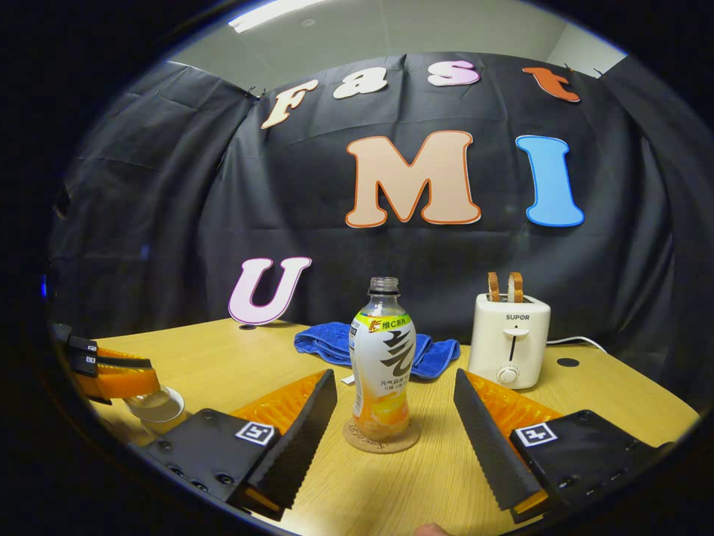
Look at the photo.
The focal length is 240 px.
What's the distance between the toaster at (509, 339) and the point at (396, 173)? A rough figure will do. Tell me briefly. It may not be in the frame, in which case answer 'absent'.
The distance of the toaster at (509, 339) from the point at (396, 173) is about 577 mm.
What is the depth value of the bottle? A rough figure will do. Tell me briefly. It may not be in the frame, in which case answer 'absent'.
In this image, the depth of the bottle is roughly 192 mm.
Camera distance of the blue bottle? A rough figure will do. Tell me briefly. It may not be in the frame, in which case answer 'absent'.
absent
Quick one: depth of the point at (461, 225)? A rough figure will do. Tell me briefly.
The point at (461, 225) sits 563 mm from the camera.
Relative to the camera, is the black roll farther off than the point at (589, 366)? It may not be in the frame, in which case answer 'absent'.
absent
